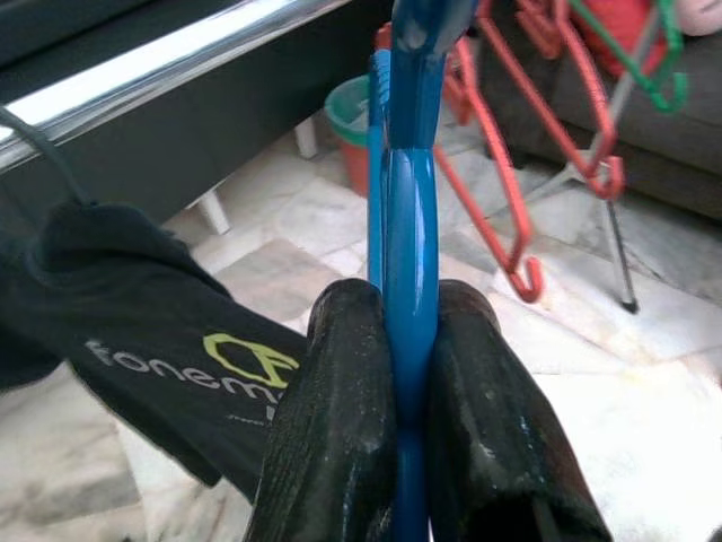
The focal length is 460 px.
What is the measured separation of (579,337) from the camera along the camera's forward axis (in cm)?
99.9

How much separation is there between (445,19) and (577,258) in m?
1.182

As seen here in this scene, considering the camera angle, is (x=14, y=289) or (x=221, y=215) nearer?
(x=14, y=289)

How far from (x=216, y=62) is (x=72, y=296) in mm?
145

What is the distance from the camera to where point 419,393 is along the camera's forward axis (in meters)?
0.074

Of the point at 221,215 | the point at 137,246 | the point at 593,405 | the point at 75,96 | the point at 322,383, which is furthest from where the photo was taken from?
the point at 221,215

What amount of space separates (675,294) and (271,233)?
1.010 meters

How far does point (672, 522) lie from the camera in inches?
30.67

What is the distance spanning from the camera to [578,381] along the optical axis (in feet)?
3.078

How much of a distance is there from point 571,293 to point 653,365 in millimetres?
224

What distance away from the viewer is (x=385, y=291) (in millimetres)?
80

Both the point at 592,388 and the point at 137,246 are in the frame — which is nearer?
the point at 137,246

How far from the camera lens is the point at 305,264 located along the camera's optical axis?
117.8cm

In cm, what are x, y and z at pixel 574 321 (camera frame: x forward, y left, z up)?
(102.3, -47.0, -11.7)

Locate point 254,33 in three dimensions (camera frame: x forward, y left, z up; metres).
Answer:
(0.205, 0.050, 0.107)

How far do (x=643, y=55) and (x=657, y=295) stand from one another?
57.7cm

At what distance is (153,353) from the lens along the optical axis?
10.72 inches

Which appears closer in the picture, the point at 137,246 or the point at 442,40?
the point at 442,40

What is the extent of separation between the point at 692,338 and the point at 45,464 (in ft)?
4.525

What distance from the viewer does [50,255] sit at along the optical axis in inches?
8.74

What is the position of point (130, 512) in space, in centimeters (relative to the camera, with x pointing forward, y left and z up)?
(85.3, 44.5, -45.8)

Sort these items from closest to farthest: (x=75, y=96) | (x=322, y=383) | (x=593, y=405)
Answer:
(x=322, y=383) < (x=75, y=96) < (x=593, y=405)

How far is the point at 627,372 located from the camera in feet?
3.096
